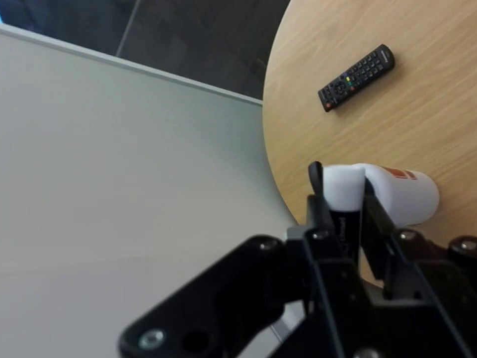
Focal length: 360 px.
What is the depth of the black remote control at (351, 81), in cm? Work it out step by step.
Actual size ~ 15.6 cm
Edge pixels: (322, 104), (391, 52)
Size in pixels = sqrt((391 - 322)**2 + (104 - 52)**2) = 86 px
Depth = focal length * actual size / size in pixels = 360 * 15.6 / 86 = 65.3 cm
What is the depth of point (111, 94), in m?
0.842
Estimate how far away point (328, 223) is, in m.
0.138
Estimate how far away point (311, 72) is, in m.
0.782
